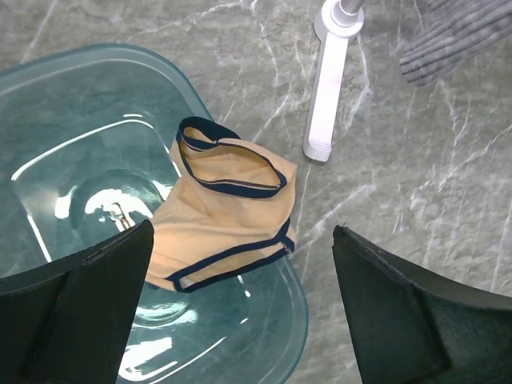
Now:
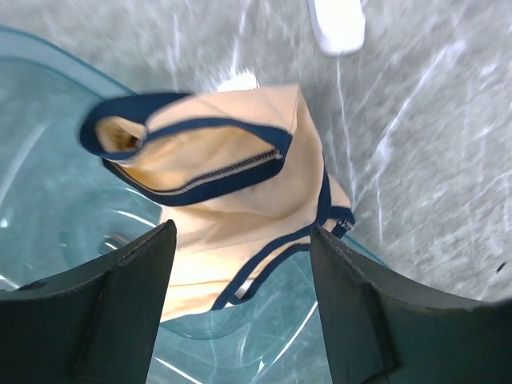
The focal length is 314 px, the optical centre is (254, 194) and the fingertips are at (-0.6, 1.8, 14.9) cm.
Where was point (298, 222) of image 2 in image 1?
[261, 235]
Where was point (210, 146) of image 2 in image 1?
[243, 167]
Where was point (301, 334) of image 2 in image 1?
[216, 349]
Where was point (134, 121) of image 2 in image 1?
[205, 135]
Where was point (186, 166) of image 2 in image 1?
[221, 171]
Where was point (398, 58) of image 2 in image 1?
[341, 179]
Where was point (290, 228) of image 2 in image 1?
[254, 237]
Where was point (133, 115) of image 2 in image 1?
[206, 130]
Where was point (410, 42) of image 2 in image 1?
[349, 173]
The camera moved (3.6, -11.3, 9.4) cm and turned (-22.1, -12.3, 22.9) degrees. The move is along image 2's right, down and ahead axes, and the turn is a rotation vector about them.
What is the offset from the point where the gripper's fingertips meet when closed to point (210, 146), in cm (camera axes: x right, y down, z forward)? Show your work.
Same point in image 1: (243, 167)
Lens distortion: small
Corrected for the turn = (243, 167) rotated by (22.1, 12.3, -22.9) degrees = (275, 29)
Shift in y = 29 - 146 = -117 px
Pixels from centre = 29 - 194 = -165 px
Depth = (focal length * move down - pixels from centre * move ahead) / shift = (314 * (-11.3) - (-165) * 9.4) / (-117) = (-3548.2 - (-1551)) / (-117) = -1997.2 / (-117) = 17.1 cm
Right of the camera = (x - centre x) * depth / focal length = (210 - 254) * 17.1 / 314 = -2.4 cm
Down from the camera = (y - centre y) * depth / focal length = (146 - 194) * 17.1 / 314 = -2.6 cm
Offset = (right, down, depth) - fingertips = (-2.4, -2.6, 17.1) - (-0.6, 1.8, 14.9) = (-1.8, -4.4, 2.2) cm
Between the fingers? no
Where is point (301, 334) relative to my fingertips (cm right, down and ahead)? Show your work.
Same point in image 1: (216, 349)
Lens distortion: small
Corrected for the turn = (216, 349) rotated by (22.1, 12.3, -22.9) degrees = (318, 210)
Shift in y = 210 - 334 = -124 px
Pixels from centre = 210 - 194 = 16 px
Depth = (focal length * move down - pixels from centre * move ahead) / shift = (314 * (-11.3) - 16 * 9.4) / (-124) = (-3548.2 - 150.4) / (-124) = -3698.6 / (-124) = 29.8 cm
Right of the camera ≈ 4.4 cm
Down from the camera ≈ 13.5 cm
Offset = (right, down, depth) - fingertips = (4.4, 13.5, 29.8) - (-0.6, 1.8, 14.9) = (5.0, 11.7, 14.9) cm
Between the fingers? no
